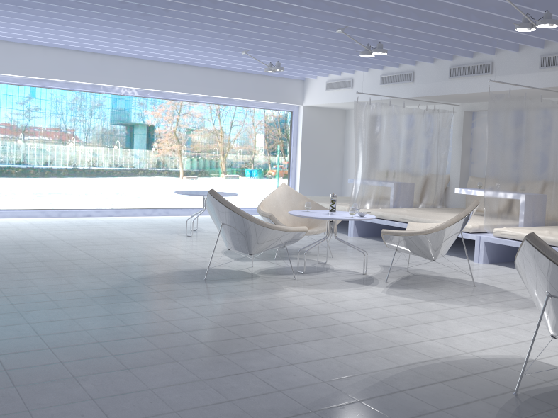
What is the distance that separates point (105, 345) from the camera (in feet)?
11.2

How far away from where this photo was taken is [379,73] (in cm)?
960

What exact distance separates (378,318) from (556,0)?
11.4ft

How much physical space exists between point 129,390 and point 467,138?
7.87 m

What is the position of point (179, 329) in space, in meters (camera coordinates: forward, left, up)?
(3.78, 0.59, -0.71)

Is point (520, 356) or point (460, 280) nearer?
point (520, 356)

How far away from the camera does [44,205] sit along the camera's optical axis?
10.9 meters

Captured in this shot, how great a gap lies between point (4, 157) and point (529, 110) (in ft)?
26.6

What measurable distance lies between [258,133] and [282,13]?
6.52 metres

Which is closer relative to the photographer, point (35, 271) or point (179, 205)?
point (35, 271)

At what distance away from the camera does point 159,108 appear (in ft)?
38.6

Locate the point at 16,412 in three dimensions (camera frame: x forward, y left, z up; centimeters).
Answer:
(253, 103, -80)

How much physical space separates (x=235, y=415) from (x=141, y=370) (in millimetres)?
679

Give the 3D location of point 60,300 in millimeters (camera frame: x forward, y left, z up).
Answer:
(4360, 1486, -624)

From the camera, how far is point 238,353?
3.36m

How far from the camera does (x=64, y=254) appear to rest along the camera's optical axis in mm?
6206

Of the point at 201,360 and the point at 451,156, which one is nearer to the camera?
the point at 201,360

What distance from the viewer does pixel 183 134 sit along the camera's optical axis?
12.1 m

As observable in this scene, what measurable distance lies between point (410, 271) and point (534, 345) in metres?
2.36

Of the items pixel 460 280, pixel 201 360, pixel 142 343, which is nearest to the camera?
pixel 201 360

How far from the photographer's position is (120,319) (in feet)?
12.9

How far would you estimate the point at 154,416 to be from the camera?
253 cm

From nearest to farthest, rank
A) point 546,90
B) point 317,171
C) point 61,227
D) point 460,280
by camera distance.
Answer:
1. point 460,280
2. point 546,90
3. point 61,227
4. point 317,171
